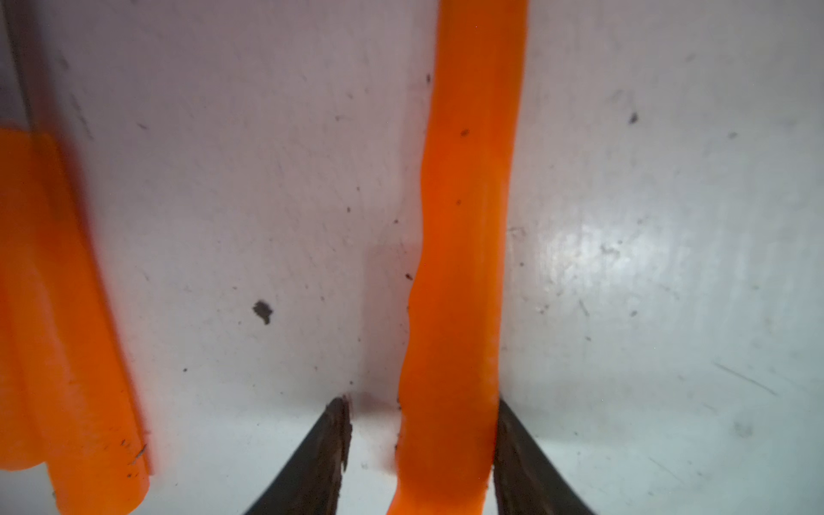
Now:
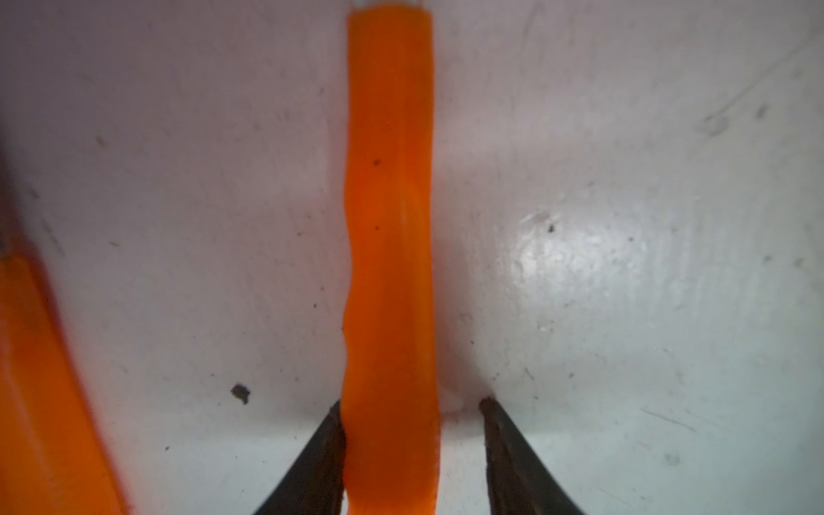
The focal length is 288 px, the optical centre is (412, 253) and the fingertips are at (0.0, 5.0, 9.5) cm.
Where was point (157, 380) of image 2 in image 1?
[179, 291]
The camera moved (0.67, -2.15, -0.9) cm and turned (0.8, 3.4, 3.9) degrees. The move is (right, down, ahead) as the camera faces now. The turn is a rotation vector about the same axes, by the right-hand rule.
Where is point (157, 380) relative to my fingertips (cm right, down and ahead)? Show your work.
Same point in image 1: (179, 291)
Lens distortion: small, but non-square pixels can throw off triangulation
Depth by eye ≈ 9.5 cm
Right of the camera ≈ -8.4 cm
Down from the camera ≈ 3.9 cm
Offset = (right, down, depth) - fingertips = (-8.4, 3.9, 9.5) - (0.0, 5.0, 9.5) = (-8.4, -1.1, 0.0) cm
Between the fingers? no
